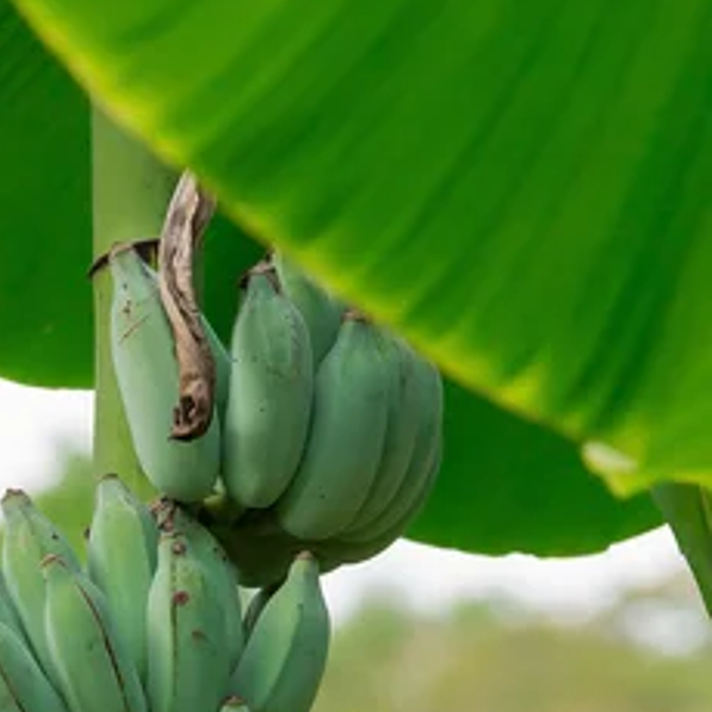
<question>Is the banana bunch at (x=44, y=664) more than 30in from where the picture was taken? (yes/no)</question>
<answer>Yes</answer>
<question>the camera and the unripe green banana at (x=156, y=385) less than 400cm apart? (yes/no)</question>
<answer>Yes</answer>
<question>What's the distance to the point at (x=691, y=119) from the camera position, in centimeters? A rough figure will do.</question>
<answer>The camera is 160cm from the point at (x=691, y=119).</answer>
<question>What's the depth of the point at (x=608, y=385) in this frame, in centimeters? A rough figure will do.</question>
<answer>Roughly 162cm from the viewpoint.</answer>
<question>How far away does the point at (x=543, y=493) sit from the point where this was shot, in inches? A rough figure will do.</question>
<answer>About 88in.</answer>
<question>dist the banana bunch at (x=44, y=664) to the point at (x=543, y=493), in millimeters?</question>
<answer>Around 587mm.</answer>
